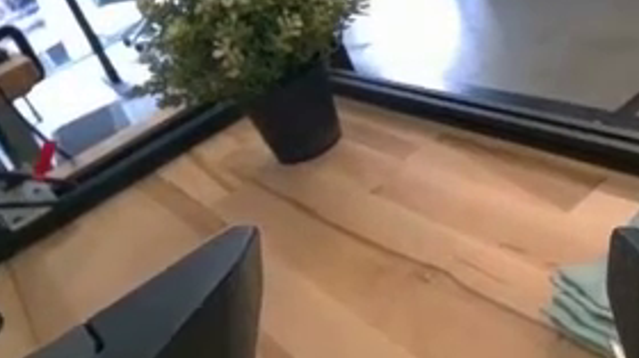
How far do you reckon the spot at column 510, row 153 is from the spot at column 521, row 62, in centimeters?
192.3 cm
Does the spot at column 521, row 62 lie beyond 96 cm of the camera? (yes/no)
yes
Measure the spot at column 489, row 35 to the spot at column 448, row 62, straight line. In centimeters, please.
22.0 cm
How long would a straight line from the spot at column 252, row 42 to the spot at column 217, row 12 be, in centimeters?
3.3 cm
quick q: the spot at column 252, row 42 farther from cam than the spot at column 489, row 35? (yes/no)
no
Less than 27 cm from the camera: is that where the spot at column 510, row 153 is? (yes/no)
no
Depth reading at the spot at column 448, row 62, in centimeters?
255.8 cm
